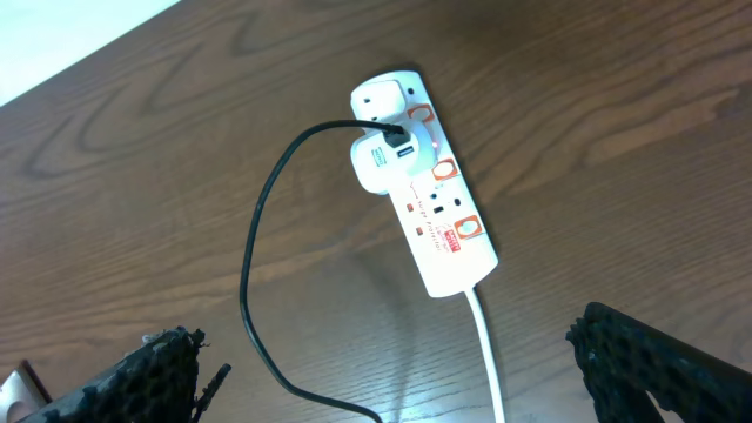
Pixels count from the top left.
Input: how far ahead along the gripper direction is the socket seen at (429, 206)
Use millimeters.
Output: 230 millimeters
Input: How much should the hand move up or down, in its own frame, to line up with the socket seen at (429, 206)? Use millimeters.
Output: Down 63 millimeters
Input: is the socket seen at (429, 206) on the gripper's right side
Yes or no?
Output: Yes
